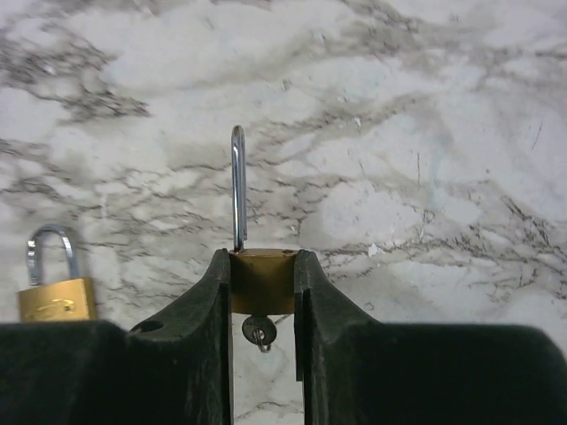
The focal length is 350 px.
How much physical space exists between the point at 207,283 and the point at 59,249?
20.4 centimetres

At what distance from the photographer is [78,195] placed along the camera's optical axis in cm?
25.4

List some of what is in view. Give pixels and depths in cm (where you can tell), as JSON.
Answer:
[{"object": "padlock", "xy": [261, 281], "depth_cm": 11.1}, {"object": "small key", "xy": [259, 332]}]

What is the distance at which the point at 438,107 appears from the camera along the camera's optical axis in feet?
0.80

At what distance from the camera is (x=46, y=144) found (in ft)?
0.85

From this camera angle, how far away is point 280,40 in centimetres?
25.8

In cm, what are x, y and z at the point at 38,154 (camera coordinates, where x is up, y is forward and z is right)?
(4.5, 26.0, -18.6)

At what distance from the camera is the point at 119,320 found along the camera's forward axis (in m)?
0.24

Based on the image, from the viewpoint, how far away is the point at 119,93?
262mm

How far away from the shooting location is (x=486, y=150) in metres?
0.24

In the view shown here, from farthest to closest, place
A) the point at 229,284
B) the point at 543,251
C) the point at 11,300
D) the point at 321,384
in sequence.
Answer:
1. the point at 11,300
2. the point at 543,251
3. the point at 229,284
4. the point at 321,384

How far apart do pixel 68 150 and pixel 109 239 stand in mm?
76

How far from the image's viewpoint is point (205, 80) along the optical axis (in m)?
0.26

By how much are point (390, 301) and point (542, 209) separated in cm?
11.9

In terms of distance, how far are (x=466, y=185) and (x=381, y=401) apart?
23.7 centimetres

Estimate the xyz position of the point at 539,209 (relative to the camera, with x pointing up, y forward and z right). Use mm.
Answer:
(3, 230, 169)

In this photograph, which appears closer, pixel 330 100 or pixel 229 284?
pixel 229 284

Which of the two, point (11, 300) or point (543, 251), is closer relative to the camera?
point (543, 251)
